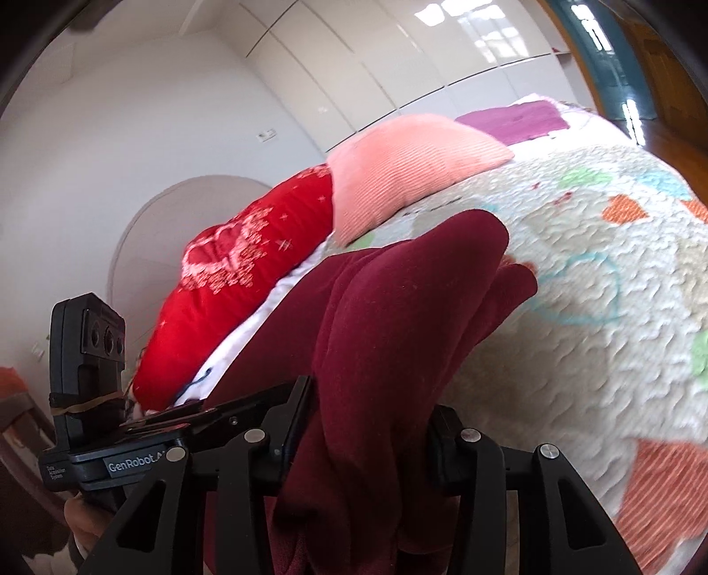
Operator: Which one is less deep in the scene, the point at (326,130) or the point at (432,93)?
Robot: The point at (432,93)
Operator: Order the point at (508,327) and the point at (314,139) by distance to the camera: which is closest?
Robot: The point at (508,327)
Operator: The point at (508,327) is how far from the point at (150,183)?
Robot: About 183 cm
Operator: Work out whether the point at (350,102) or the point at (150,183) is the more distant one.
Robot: The point at (350,102)
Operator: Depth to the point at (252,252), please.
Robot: About 62 cm
